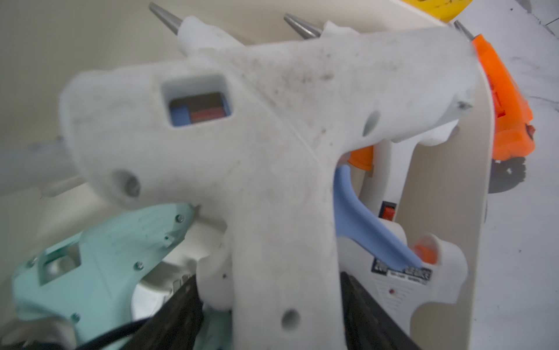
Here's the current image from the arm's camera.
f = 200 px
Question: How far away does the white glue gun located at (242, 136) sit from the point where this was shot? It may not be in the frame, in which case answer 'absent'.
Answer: 5.7 cm

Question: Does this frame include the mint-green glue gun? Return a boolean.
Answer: True

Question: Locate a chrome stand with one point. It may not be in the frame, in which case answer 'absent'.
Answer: absent

